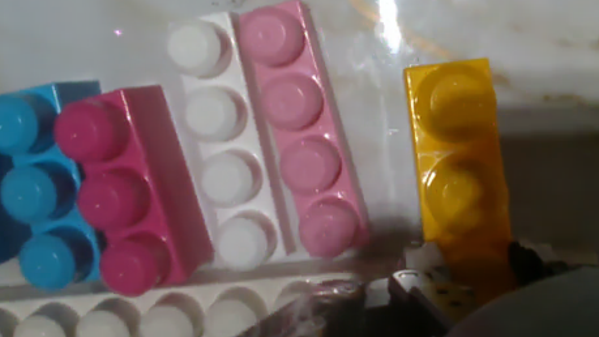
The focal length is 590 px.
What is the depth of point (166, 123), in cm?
30.1
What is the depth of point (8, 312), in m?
0.30
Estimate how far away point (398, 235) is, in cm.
30.6
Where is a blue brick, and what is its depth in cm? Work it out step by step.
Location: (41, 184)
Endpoints: (40, 86), (44, 286)
Apparent span = √((44 - 40)² + (286 - 86)²) = 200 px
Actual span ≈ 9.0 cm
Distance from the camera = focal length · actual span / apparent span = 590 · 9.0 / 200 = 26.6 cm
